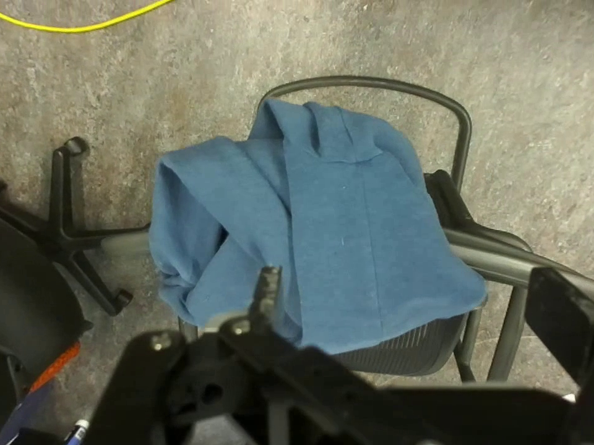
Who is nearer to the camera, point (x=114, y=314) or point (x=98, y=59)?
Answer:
point (x=98, y=59)
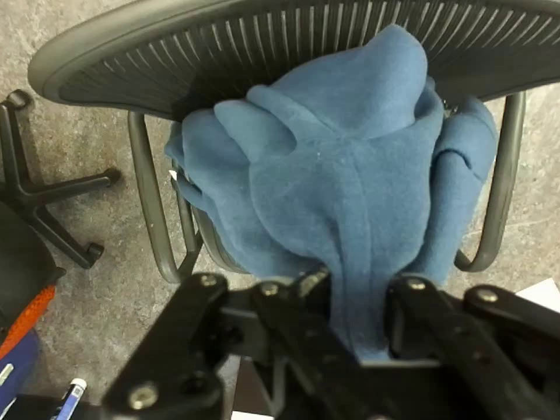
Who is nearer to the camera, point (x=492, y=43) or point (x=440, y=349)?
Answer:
point (x=440, y=349)
